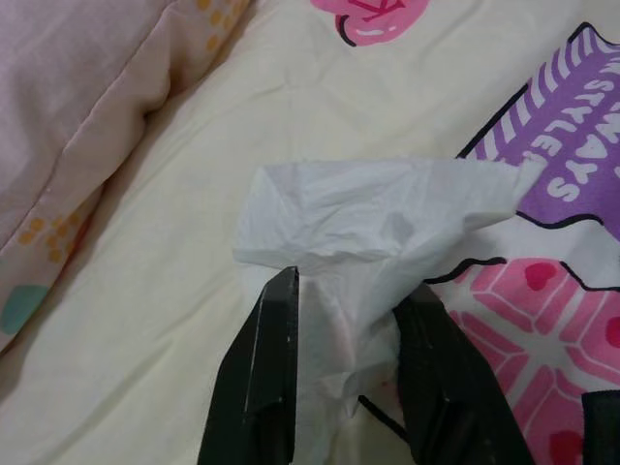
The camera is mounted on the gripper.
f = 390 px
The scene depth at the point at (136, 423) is 13 cm.
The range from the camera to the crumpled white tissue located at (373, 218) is 11 cm.
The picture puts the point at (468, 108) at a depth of 15 cm.
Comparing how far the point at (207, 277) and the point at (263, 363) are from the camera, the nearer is the point at (263, 363).
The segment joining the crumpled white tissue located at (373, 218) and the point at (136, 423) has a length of 10 cm.
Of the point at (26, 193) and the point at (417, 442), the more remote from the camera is the point at (26, 193).
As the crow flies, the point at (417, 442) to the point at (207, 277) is 9 cm.
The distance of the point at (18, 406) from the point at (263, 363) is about 12 cm.
